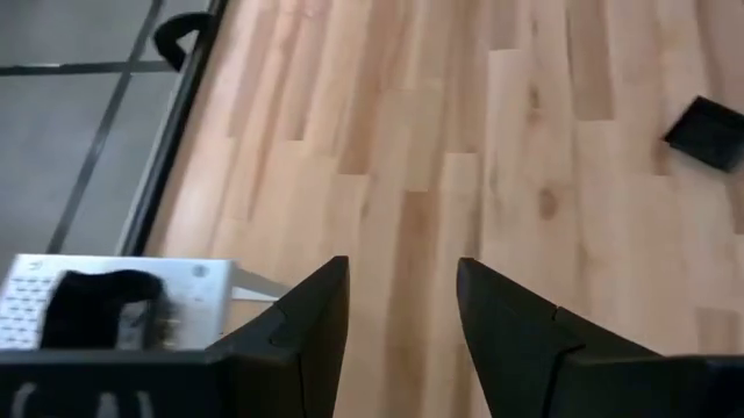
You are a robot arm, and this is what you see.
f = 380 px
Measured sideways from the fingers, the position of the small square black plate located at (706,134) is 30.8cm to the right.
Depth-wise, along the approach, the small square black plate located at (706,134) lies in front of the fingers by 26.6cm.
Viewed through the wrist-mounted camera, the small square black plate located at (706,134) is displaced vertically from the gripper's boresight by 0.4cm up.
